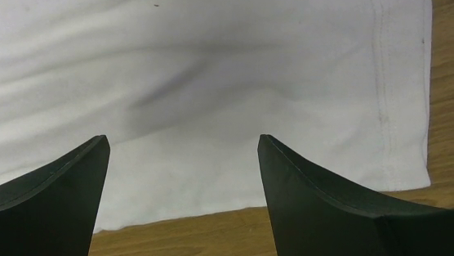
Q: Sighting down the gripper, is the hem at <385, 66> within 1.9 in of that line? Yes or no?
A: No
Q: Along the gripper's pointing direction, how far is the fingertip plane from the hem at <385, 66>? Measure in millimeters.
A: 30 mm
